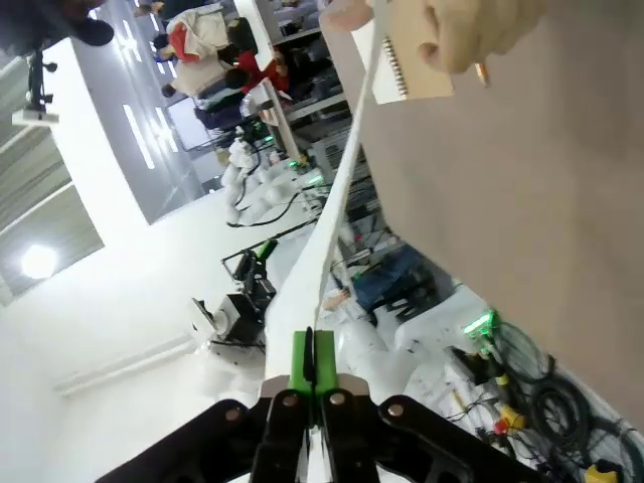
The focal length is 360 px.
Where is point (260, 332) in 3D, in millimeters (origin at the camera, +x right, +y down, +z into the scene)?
(-103, 135, 586)

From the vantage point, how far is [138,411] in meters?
3.775

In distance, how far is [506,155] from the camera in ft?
1.295

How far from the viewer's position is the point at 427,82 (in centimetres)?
48.7

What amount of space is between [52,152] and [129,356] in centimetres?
287.0

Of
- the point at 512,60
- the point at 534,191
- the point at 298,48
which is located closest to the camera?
the point at 512,60

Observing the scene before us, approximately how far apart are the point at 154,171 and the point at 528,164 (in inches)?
204.47

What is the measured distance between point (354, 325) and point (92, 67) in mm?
4512

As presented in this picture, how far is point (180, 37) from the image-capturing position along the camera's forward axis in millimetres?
3162

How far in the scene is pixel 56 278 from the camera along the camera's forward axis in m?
3.710

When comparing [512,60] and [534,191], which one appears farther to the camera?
[534,191]

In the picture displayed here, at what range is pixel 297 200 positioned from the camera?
2887 millimetres

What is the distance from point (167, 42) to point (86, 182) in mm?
1877

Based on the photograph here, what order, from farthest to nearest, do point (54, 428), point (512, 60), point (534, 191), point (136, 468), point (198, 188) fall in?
1. point (198, 188)
2. point (54, 428)
3. point (534, 191)
4. point (512, 60)
5. point (136, 468)

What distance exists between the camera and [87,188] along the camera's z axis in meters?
3.646

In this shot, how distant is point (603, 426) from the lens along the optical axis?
0.518 metres

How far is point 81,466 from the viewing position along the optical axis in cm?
302.5

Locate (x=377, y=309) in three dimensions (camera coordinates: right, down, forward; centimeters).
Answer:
(55.0, 58.5, 356.6)

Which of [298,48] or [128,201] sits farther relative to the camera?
[128,201]

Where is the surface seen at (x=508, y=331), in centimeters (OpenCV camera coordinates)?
(47.0, 20.5, 82.4)

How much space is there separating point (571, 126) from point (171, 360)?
16.407 ft

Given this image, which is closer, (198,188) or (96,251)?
(96,251)

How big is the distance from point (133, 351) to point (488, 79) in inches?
195.81
